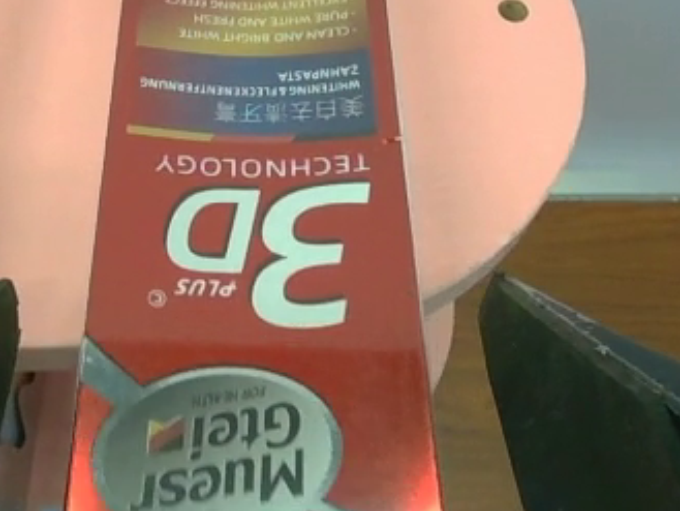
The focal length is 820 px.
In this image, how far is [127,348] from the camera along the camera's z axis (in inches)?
5.13

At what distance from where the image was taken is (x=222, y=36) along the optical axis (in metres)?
0.16

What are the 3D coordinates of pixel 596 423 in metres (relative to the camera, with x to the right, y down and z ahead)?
(0.032, 0.021, 0.107)

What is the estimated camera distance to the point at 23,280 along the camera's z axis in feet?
0.56

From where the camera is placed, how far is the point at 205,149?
0.487 feet

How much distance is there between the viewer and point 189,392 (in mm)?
128

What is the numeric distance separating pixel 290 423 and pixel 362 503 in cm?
1.6

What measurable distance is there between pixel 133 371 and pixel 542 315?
0.06 metres

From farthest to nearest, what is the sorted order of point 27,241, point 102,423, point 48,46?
point 48,46, point 27,241, point 102,423

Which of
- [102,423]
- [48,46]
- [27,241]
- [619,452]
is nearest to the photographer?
[619,452]

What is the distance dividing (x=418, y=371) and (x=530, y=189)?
0.08 metres

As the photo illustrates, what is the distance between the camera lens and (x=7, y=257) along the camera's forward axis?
17.3 centimetres

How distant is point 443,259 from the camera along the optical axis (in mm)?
185

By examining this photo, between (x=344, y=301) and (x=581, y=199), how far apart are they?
528 millimetres

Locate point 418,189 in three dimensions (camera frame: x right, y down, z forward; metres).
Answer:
(0.018, -0.016, 0.192)

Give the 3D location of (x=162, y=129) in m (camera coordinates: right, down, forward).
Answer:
(-0.034, -0.024, 0.150)

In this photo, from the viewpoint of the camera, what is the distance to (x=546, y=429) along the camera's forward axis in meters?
0.12

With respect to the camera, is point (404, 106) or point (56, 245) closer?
point (56, 245)

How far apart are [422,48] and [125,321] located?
11.7 cm

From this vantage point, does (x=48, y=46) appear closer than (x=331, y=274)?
No

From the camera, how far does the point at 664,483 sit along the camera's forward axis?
90 mm

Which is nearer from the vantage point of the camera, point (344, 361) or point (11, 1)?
point (344, 361)
